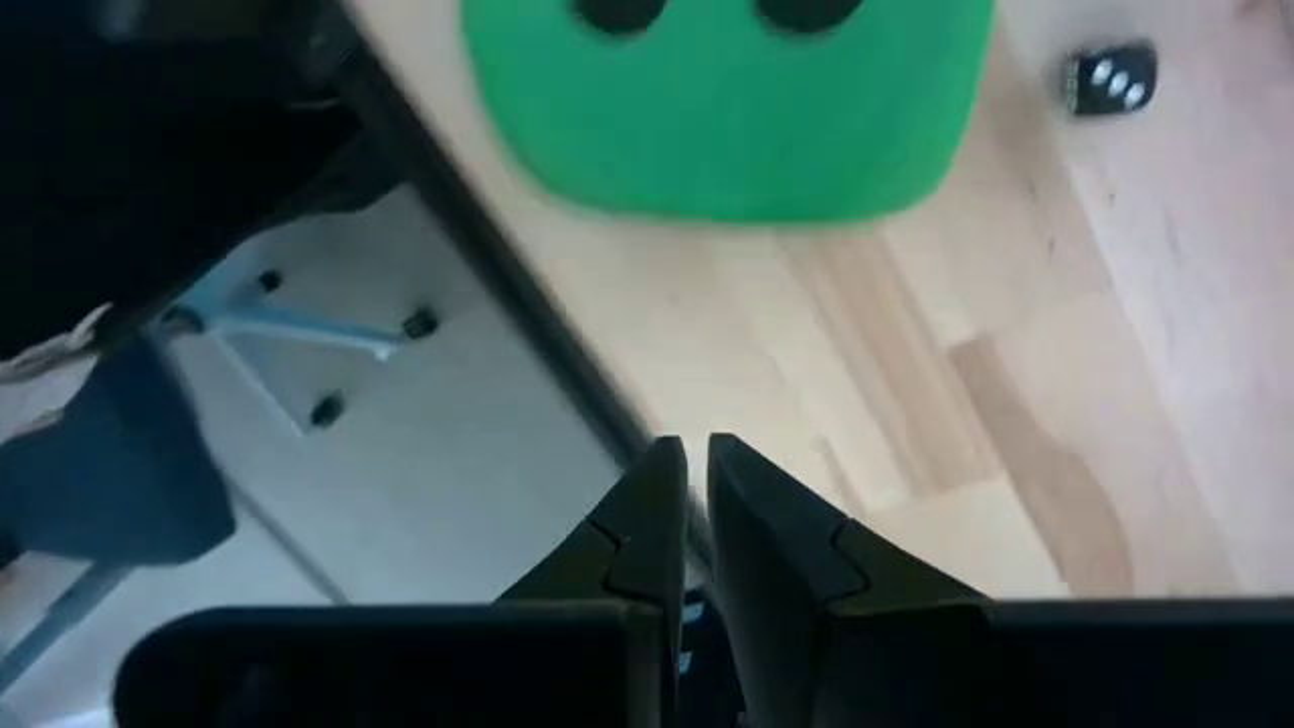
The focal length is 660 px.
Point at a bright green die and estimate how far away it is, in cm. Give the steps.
Location: (708, 110)
Endpoints: (490, 111), (969, 111)
Size in the image = 969 − 490 = 479 px
Physical size ≈ 12.5 cm
Depth = focal length × physical size ÷ size in the image = 660 × 12.5 ÷ 479 = 17.2 cm
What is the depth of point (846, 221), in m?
0.175
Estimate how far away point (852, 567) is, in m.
0.064
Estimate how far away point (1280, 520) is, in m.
0.182
